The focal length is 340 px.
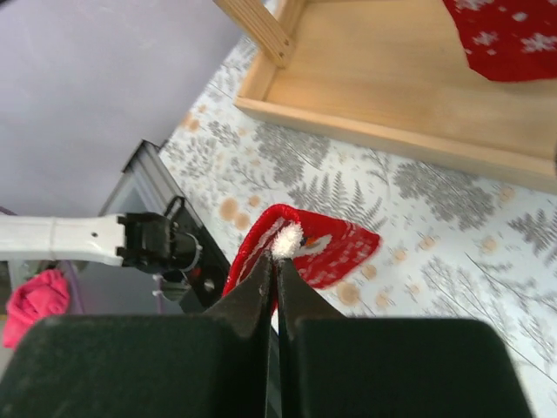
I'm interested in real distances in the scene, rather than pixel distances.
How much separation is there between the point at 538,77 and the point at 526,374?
10.60 inches

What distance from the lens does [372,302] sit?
0.417 m

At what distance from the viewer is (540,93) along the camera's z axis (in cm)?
36.2

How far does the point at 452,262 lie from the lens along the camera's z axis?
1.239 ft

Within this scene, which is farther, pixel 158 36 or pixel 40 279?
pixel 40 279

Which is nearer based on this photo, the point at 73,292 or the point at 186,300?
the point at 186,300

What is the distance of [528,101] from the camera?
367mm

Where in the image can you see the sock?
(336, 248)

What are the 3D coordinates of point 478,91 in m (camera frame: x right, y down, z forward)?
(0.235, -0.142, 0.398)

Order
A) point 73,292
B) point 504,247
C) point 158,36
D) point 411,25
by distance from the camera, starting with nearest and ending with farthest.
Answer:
point 504,247
point 411,25
point 158,36
point 73,292

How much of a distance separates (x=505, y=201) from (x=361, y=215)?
16.0cm

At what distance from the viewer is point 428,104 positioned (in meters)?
0.429

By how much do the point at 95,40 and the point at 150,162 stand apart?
0.832 feet

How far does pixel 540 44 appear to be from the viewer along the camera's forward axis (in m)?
0.254

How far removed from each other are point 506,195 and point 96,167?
756mm

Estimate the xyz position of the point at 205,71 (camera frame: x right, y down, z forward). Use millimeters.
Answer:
(-158, -306, 739)

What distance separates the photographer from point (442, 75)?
42.6 cm

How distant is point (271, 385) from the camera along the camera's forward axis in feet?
0.266
